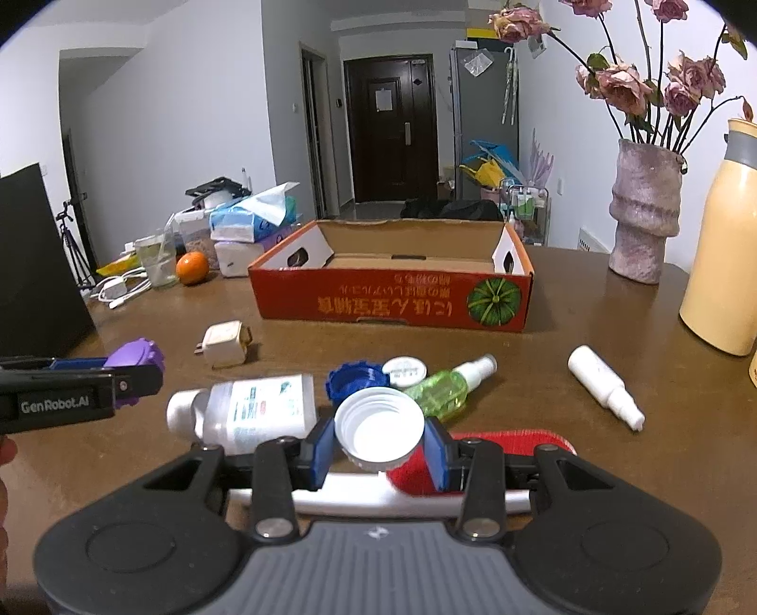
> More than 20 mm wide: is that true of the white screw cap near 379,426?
Yes
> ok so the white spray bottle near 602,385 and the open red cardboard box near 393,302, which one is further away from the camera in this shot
The open red cardboard box
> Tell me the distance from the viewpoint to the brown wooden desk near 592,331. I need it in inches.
Approx. 14.5 in
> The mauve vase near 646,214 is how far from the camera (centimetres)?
Approx. 41.4 cm
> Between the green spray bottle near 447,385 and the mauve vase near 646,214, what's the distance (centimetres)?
Approx. 46.2 cm
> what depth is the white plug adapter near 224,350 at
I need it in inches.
Approx. 13.6 in
